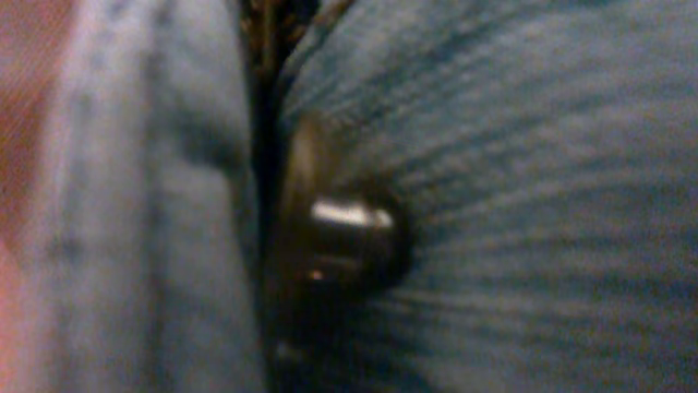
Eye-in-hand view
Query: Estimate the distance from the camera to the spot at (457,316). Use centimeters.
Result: 7.1 cm
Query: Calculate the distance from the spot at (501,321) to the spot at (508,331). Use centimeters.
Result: 0.2 cm
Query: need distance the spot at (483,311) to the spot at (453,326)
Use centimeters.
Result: 0.7 cm
